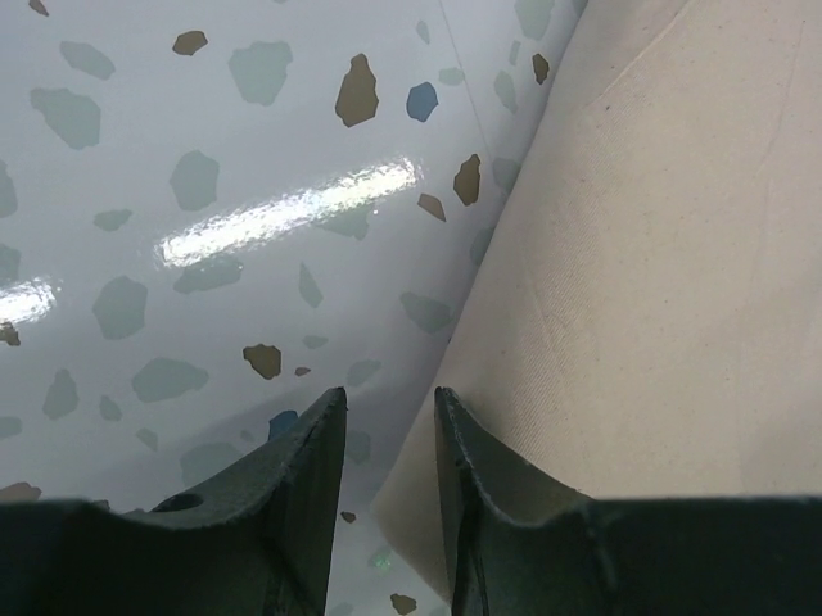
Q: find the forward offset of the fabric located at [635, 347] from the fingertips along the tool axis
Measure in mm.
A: Approx. 7 mm
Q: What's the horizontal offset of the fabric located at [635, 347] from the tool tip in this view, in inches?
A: 2.8 in to the right
